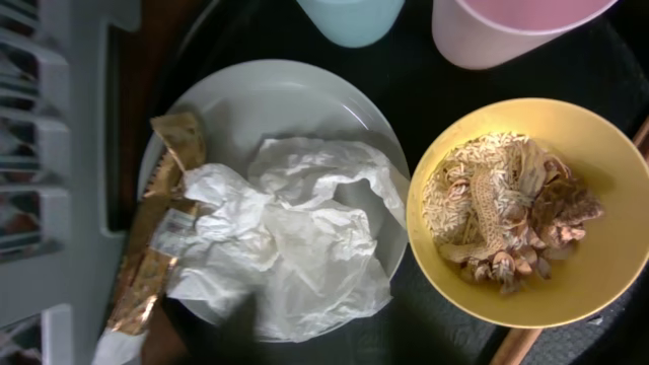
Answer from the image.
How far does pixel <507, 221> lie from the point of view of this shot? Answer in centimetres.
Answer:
roughly 19.2 centimetres
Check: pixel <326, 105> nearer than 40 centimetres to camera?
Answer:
yes
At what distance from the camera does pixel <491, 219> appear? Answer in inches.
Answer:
roughly 7.5 inches
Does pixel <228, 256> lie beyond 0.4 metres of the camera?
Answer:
no
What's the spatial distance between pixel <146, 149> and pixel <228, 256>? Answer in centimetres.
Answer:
roughly 10.2 centimetres
